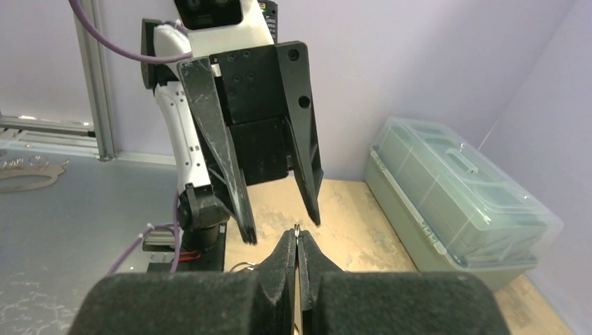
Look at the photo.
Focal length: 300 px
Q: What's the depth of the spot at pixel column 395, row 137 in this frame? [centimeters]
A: The camera is 76.0 cm from the spot at pixel column 395, row 137.
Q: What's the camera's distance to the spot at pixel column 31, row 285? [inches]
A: Maybe 18.2 in.
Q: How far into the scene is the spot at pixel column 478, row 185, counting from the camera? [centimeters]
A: Depth: 59.2 cm.
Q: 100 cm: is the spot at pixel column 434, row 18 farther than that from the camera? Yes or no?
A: No
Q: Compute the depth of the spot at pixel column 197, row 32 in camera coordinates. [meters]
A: Roughly 0.203 m from the viewpoint.
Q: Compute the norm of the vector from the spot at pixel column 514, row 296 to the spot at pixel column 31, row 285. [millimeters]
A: About 917 mm apart.
